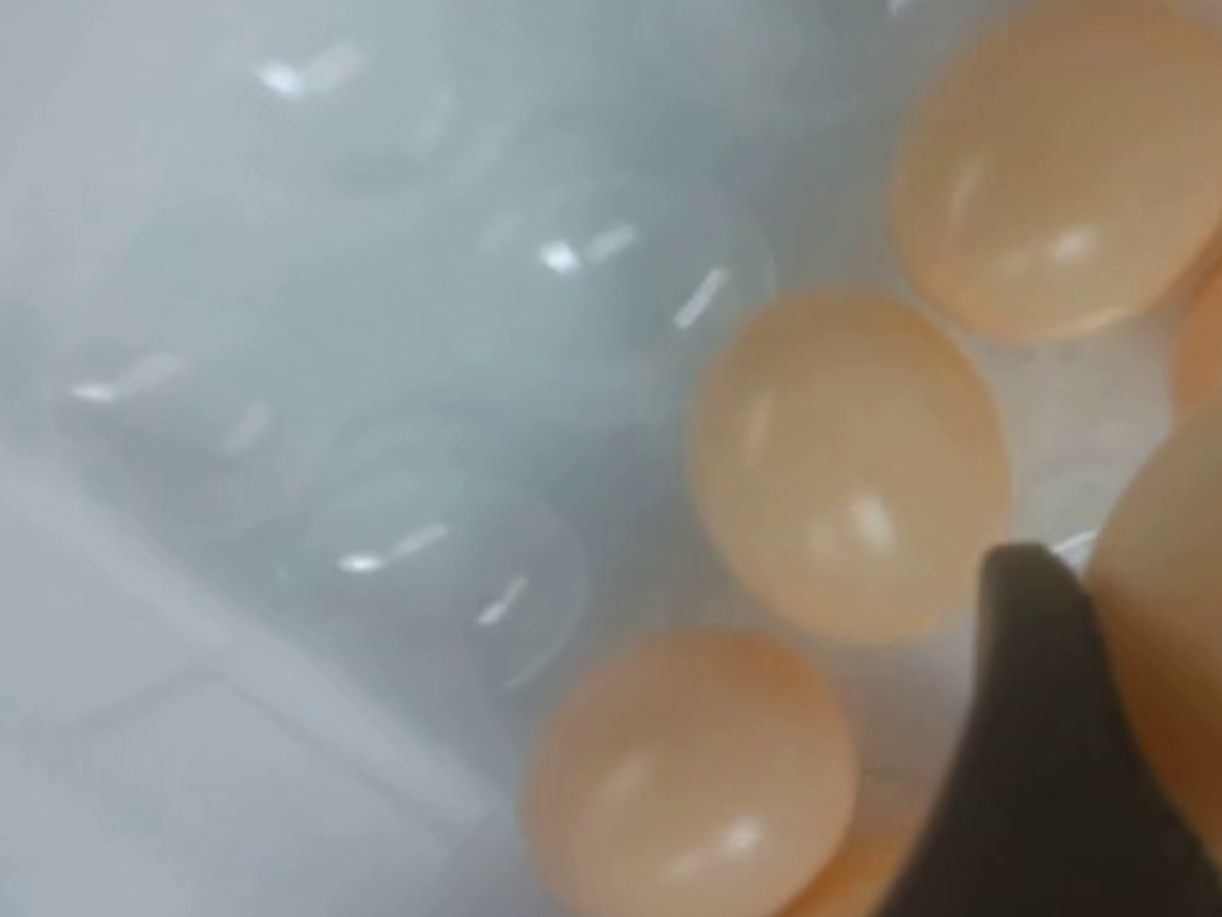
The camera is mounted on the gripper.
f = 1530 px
Check whether the width of one of the eggs is under 0.092 metres. Reply YES or NO.
Answer: YES
At what distance from the camera does the eggs appear in meters? Round it. Reply in plain English.
Answer: Looks like 0.21 metres.
